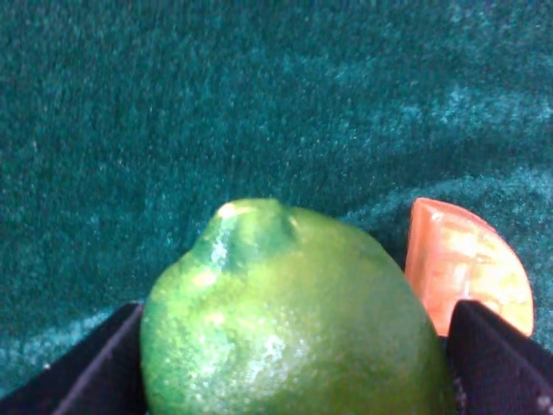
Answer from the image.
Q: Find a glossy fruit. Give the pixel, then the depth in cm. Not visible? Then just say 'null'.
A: (289, 316), 8.8 centimetres
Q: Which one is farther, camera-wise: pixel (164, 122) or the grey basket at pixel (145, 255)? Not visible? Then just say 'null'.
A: null
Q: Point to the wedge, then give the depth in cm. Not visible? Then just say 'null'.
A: (467, 272), 30.0 centimetres
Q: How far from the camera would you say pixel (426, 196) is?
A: About 31.9 centimetres
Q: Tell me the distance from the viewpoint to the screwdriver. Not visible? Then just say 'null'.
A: null
